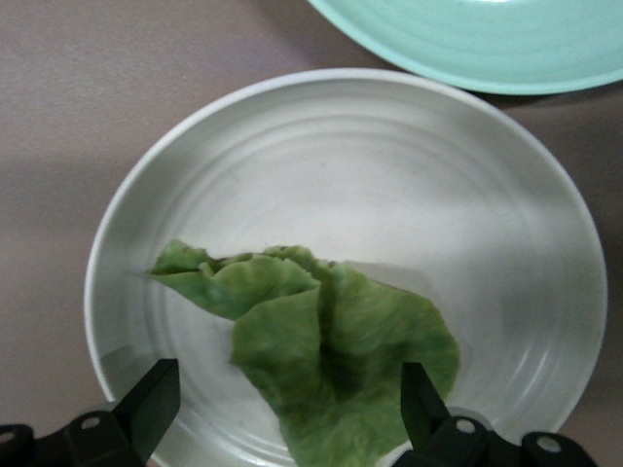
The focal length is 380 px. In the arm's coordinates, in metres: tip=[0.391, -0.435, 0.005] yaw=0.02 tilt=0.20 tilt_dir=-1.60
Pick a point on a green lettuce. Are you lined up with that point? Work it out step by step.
Green lettuce: at (325, 336)
Spot straight below the gripper: (290, 380)
Offset right in the image ≈ 0.015 m
Offset up in the image ≈ 0.026 m
Image right, in the arm's axes = (cos(yaw), sin(yaw)) = (cos(0.02), sin(0.02)) = (1.000, 0.020)
Image up, in the arm's axes = (-sin(yaw), cos(yaw)) = (-0.020, 1.000)
Move = offset right × image right + offset up × image up = 0.015 × (1.000, 0.020) + 0.026 × (-0.020, 1.000) = (0.014, 0.026) m
Target = tip + move = (0.391, -0.435) + (0.014, 0.026) = (0.405, -0.409) m
Distance to move = √(0.014² + 0.026²) = 0.030 m
Lined up (within 0.02 m)? 0.030 ≥ 0.02, so no
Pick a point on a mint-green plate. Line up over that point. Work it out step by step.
Mint-green plate: at (488, 46)
Spot straight below the gripper: (290, 380)
Offset right in the image ≈ 0.071 m
Offset up in the image ≈ 0.131 m
Image right, in the arm's axes = (cos(yaw), sin(yaw)) = (cos(0.02), sin(0.02)) = (1.000, 0.020)
Image up, in the arm's axes = (-sin(yaw), cos(yaw)) = (-0.020, 1.000)
Move = offset right × image right + offset up × image up = 0.071 × (1.000, 0.020) + 0.131 × (-0.020, 1.000) = (0.068, 0.132) m
Target = tip + move = (0.391, -0.435) + (0.068, 0.132) = (0.459, -0.303) m
Distance to move = √(0.068² + 0.132²) = 0.148 m
Already lined up (within 0.02 m)? 0.148 ≥ 0.02, so no
